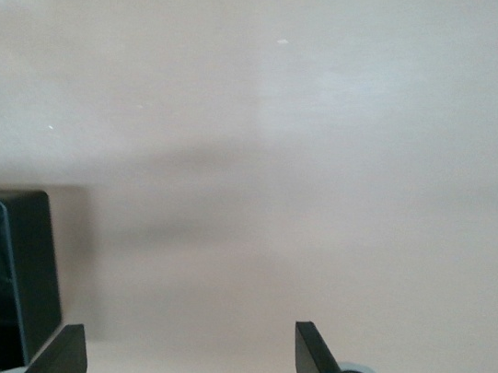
Is the box near (x=28, y=272) left or right of the robot hand?
left
Along the approach direction, how far must the gripper still advance to reach the box near (x=28, y=272)? In cm, please. Roughly is fine.
29
